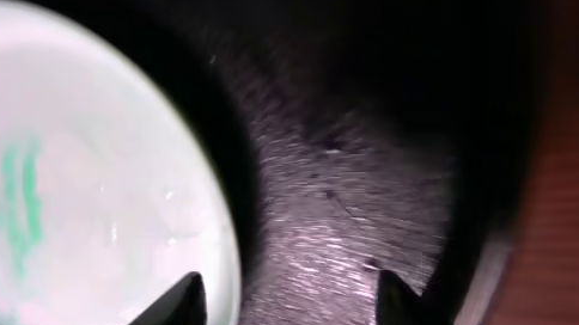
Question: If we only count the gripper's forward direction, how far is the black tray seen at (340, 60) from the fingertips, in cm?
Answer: 5.8

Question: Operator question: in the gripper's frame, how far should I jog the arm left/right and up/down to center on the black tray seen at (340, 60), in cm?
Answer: 1.8 right / 4.9 up

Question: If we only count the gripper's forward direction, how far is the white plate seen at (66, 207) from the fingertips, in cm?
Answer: 7.2

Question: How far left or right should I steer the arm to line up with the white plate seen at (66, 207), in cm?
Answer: 9.5 left

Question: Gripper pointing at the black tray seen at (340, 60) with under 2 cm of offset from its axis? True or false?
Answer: false

